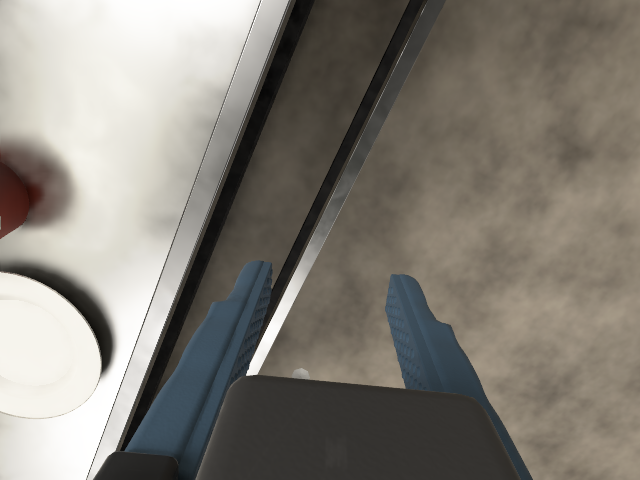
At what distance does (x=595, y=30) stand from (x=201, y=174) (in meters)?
1.260

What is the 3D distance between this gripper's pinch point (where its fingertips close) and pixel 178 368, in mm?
82

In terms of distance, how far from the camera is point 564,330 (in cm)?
140.4

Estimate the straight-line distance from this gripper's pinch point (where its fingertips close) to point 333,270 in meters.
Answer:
1.187

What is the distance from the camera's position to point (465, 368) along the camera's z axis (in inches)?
4.19

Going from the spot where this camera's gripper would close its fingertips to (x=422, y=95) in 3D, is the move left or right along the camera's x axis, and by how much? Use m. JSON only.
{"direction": "right", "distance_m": 0.295}

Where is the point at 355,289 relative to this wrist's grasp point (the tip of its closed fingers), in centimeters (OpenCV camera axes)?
(11.8, 15.1, 120.5)

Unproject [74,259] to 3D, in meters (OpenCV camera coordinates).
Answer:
(-0.231, 0.018, 0.375)

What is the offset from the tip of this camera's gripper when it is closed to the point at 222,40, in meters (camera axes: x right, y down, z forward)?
(-0.080, -0.175, 0.143)

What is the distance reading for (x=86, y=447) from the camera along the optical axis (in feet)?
1.482

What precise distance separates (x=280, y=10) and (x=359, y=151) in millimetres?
489

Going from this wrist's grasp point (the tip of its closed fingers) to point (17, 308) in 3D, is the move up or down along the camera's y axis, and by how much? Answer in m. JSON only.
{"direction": "down", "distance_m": 0.048}

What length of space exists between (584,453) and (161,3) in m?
2.020

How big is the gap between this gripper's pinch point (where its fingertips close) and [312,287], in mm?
1215

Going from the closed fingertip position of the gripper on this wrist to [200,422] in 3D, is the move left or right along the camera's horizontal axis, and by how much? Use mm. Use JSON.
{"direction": "left", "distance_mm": 29}

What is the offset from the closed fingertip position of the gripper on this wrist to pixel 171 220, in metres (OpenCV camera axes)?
(-0.138, -0.037, 0.192)

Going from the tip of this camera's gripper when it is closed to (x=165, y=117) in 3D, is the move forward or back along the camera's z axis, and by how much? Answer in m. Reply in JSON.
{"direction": "forward", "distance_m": 0.163}

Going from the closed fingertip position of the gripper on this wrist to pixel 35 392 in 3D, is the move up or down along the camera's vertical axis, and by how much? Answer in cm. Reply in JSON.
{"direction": "down", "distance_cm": 14.0}

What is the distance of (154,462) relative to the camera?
0.068m

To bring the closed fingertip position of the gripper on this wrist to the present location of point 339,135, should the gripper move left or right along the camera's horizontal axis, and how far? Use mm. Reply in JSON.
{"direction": "right", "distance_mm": 55}
